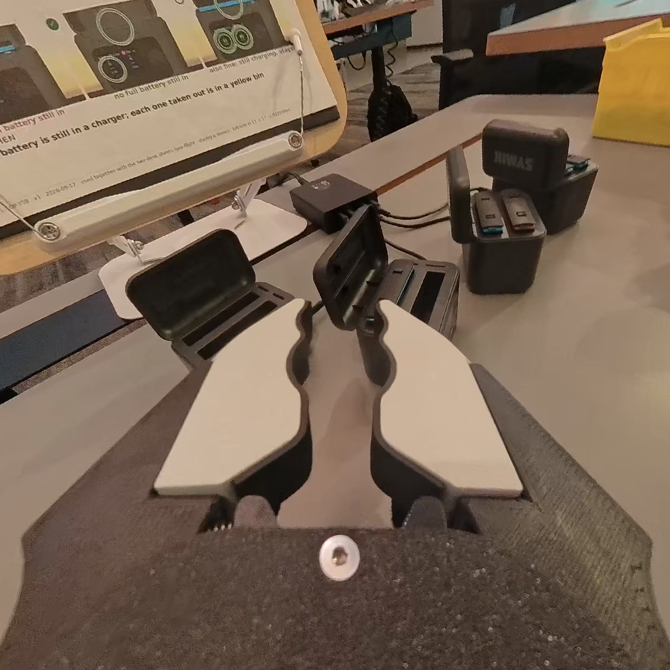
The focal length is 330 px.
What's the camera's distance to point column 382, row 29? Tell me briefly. Estimated at 167.6 cm.
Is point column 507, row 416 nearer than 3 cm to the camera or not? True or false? False
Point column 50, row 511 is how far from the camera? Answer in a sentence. It's about 17.5 cm away.
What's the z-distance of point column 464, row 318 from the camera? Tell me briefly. Maybe 24.3 cm.
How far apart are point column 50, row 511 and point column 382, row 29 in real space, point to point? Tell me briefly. Best guess: 228.6 cm.
